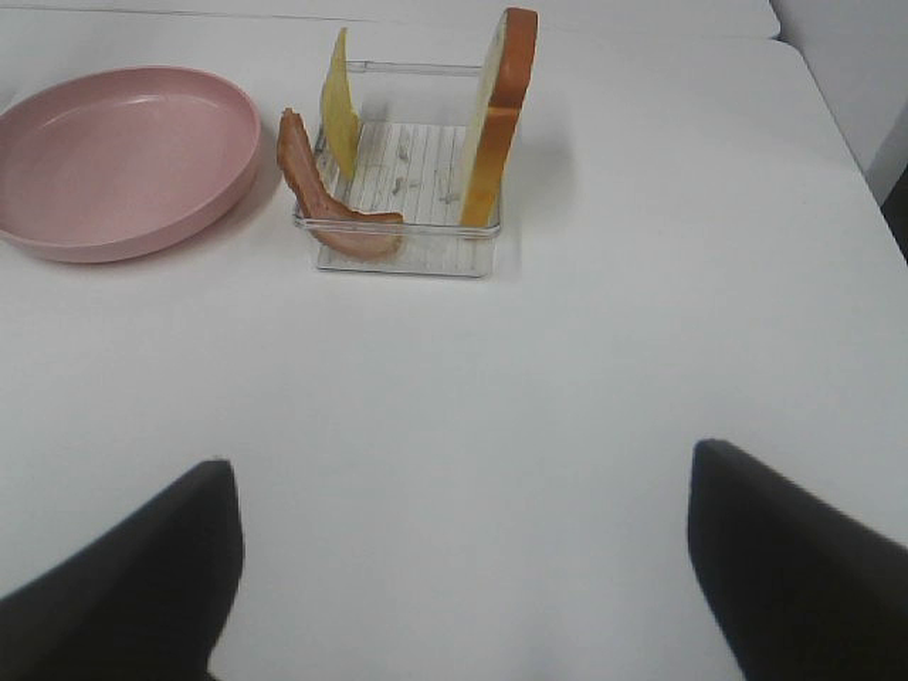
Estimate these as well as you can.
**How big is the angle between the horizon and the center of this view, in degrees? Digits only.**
52

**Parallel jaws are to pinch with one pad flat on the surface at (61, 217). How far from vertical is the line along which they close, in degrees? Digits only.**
1

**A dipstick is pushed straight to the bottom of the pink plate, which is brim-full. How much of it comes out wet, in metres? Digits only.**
0.024

